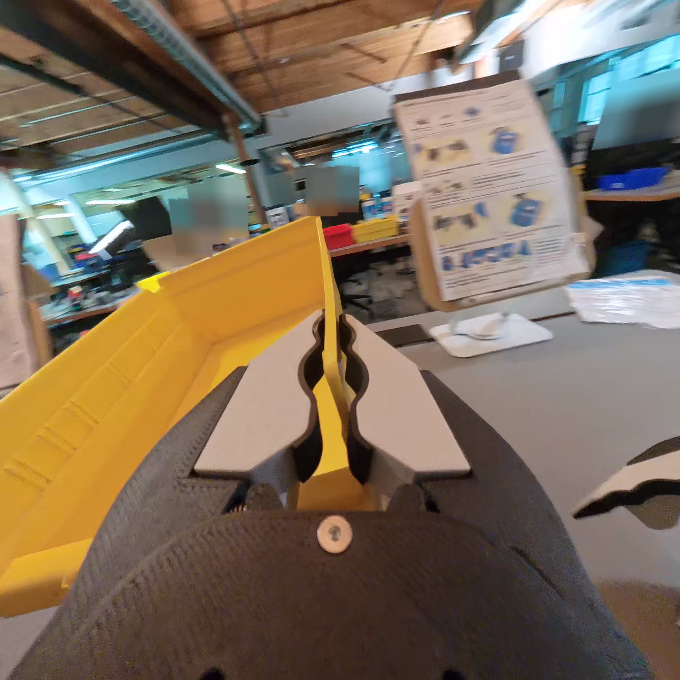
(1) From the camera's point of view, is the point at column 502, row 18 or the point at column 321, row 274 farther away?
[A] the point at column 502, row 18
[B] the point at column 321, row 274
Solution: [A] the point at column 502, row 18
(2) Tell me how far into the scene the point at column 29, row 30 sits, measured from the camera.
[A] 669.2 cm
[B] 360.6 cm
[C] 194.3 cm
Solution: [C] 194.3 cm
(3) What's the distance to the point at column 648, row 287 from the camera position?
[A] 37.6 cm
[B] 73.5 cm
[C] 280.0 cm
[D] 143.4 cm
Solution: [B] 73.5 cm
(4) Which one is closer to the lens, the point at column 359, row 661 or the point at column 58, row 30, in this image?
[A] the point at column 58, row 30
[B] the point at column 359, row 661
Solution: [B] the point at column 359, row 661
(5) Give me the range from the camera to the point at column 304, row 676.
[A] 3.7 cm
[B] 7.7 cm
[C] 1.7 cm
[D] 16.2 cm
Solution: [A] 3.7 cm
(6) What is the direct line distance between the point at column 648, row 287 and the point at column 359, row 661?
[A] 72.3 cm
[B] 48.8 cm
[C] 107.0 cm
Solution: [C] 107.0 cm
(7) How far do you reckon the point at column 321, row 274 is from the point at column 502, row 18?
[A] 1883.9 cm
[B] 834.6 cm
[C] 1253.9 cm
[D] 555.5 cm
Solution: [D] 555.5 cm
